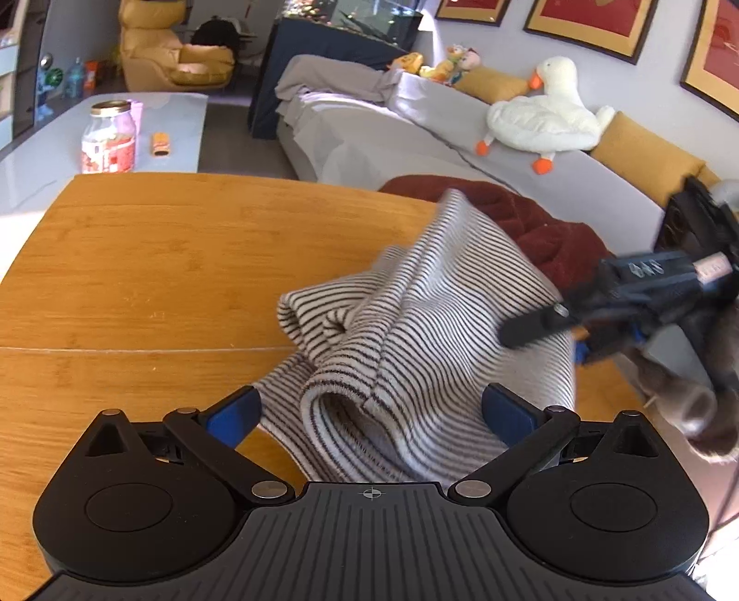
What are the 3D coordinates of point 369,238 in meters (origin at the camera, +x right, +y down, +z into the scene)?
(-0.001, -0.068, 0.348)

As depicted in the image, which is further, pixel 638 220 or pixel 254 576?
pixel 638 220

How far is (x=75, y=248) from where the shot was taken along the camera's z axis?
19.9cm

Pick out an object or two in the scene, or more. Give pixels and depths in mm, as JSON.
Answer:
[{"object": "orange wooden table", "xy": [162, 259], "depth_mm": 226}]

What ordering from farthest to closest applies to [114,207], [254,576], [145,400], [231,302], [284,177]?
[284,177], [114,207], [231,302], [145,400], [254,576]

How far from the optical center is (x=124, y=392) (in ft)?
0.471

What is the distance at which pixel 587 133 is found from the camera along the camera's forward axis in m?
0.962

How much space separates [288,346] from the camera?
21.0 cm

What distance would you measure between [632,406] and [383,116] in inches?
59.96

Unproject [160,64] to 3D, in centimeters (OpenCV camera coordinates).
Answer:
(-121.8, -140.1, 136.3)

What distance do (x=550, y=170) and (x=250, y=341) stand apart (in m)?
1.198

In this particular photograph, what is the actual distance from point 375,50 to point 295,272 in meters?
2.383

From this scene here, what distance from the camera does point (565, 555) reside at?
3.8 centimetres

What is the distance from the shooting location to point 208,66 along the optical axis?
168.1 centimetres

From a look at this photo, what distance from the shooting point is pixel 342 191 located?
1.375 ft

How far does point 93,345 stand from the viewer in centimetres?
15.3

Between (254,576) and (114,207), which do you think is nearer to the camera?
(254,576)

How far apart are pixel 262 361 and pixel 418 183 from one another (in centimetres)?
66.1
